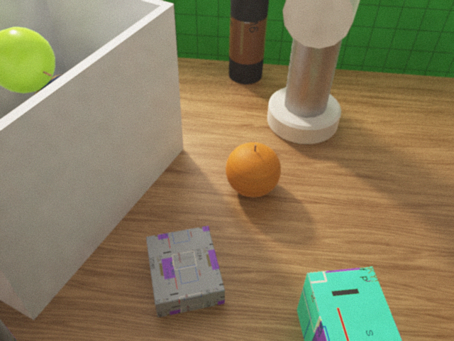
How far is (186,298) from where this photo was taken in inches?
17.66

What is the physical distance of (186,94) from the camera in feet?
2.426

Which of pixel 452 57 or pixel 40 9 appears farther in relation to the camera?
pixel 452 57

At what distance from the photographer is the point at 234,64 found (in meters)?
0.745

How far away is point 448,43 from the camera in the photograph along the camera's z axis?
945 mm

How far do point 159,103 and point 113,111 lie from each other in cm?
9.0

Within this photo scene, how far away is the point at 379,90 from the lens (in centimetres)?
75.9

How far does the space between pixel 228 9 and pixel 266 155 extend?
20.27 inches

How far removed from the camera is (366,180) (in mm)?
609

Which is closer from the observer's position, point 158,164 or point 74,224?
point 74,224

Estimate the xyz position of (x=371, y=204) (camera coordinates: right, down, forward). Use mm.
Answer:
(191, 45, 579)

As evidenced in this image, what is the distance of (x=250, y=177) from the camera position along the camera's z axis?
0.538 metres

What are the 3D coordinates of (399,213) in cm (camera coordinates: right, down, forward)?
(22.4, 5.6, 56.9)

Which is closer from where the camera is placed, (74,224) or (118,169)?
(74,224)

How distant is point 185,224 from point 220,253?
61mm

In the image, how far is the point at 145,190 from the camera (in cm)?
58.4

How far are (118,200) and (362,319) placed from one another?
0.304 m
